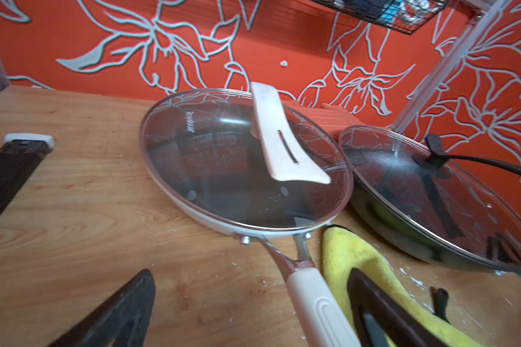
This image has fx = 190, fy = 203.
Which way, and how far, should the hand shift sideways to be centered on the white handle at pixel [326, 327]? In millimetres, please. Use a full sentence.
To be in line with the white handle at pixel [326, 327], the fingertips should slide 50 millimetres right.
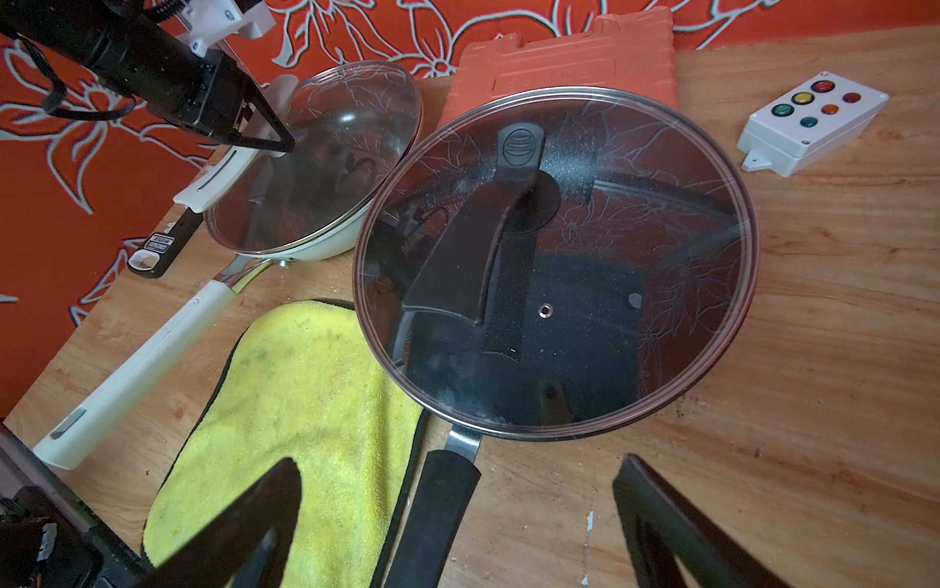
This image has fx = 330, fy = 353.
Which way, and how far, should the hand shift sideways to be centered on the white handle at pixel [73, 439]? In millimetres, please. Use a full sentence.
To be in line with the white handle at pixel [73, 439], the fingertips should slide 296 millimetres left.
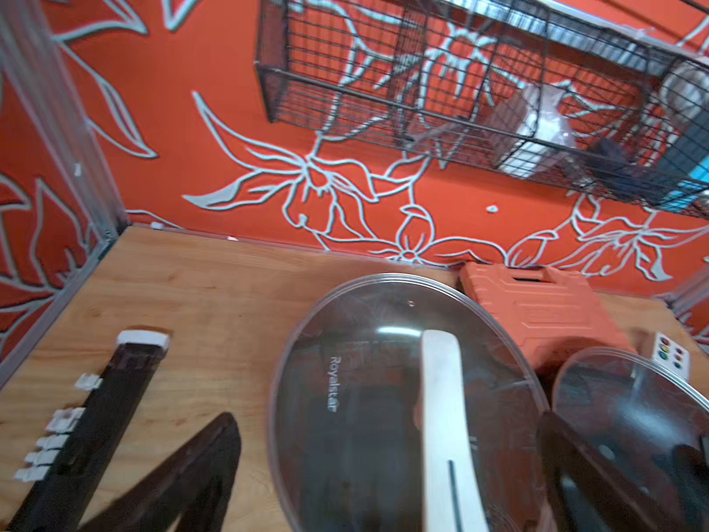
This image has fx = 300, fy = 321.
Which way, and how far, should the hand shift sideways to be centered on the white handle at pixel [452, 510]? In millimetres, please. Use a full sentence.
To be in line with the white handle at pixel [452, 510], the fingertips should slide 48 millimetres right.
